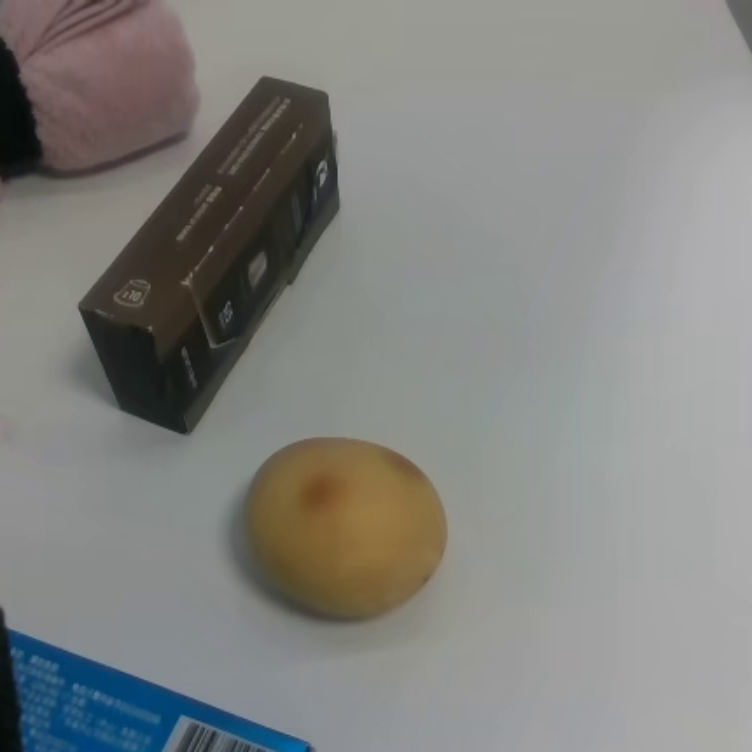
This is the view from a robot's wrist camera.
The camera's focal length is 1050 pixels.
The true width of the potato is 76 millimetres.
